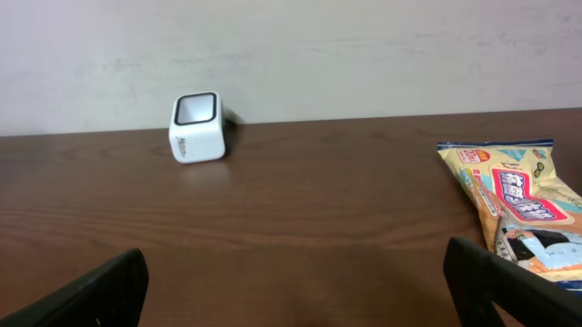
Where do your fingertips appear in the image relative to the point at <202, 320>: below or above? The fingertips appear above the point at <202, 320> in the image.
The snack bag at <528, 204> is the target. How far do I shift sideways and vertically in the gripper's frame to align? Move the gripper 26 centimetres to the right and 10 centimetres down.
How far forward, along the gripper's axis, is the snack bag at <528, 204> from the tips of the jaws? It's 20 centimetres.
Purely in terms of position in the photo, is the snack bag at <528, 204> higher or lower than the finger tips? The snack bag at <528, 204> is higher in the photo.
